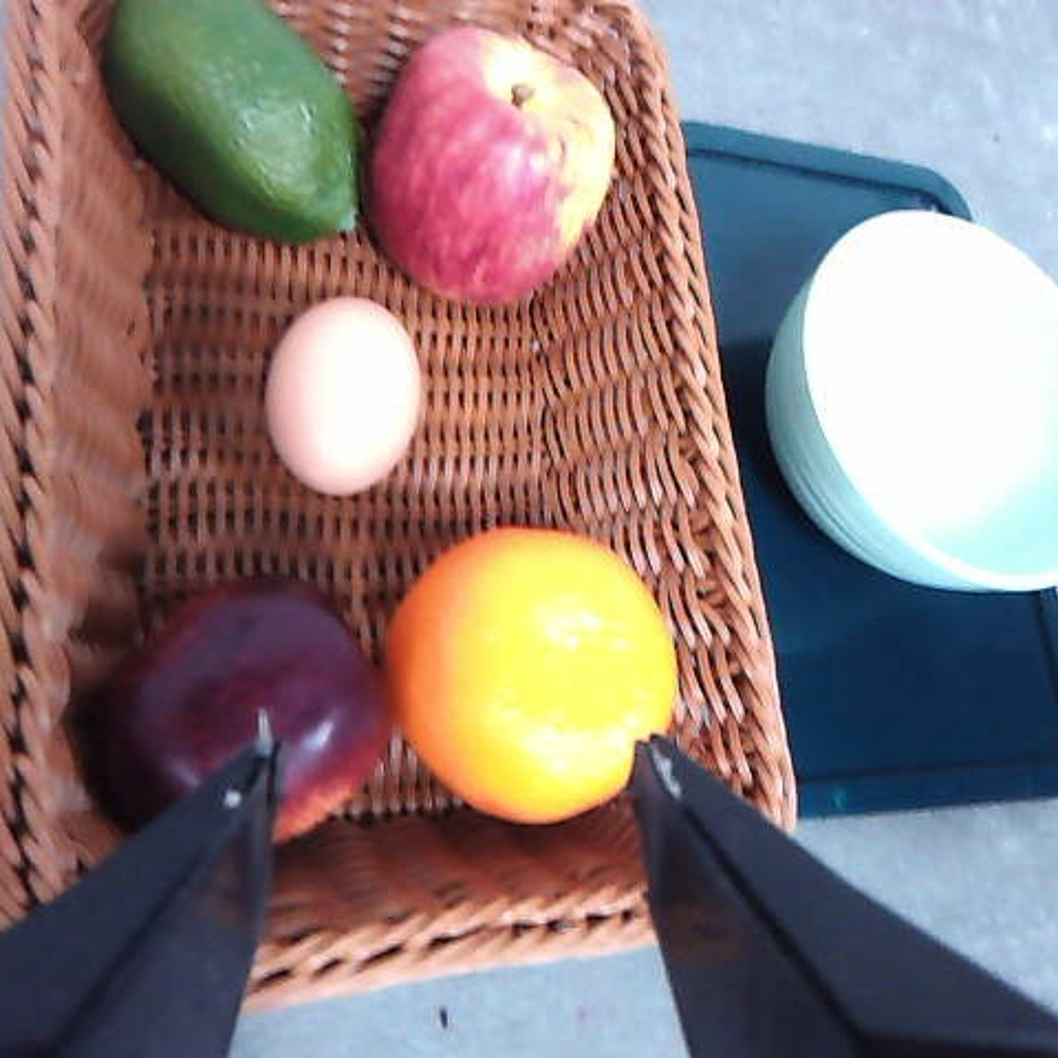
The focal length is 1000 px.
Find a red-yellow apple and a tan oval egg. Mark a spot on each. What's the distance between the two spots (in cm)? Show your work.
Red-yellow apple: at (497, 137), depth ~ 27.3 cm
Tan oval egg: at (344, 375), depth ~ 27.0 cm
Offset in the image plane ~ 7.7 cm
Depth offset = 27.3 - 27.0 = 0.3 cm
Total distance = sqrt(offset in the image plane**2 + depth offset**2) = sqrt(7.7**2 + 0.3**2) = 7.7 cm
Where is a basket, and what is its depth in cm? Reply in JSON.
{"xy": [576, 402], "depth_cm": 32.9}
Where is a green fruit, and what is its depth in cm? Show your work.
Location: (217, 89)
Opposite edges: (122, 121), (353, 121)
Apparent size = 353 - 122 = 231 px
True size ~ 6.5 cm
Depth = focal length * true size / apparent size = 1000 * 6.5 / 231 = 28.1 cm
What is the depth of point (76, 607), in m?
0.228
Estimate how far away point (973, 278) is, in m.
0.384
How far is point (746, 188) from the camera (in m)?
0.411
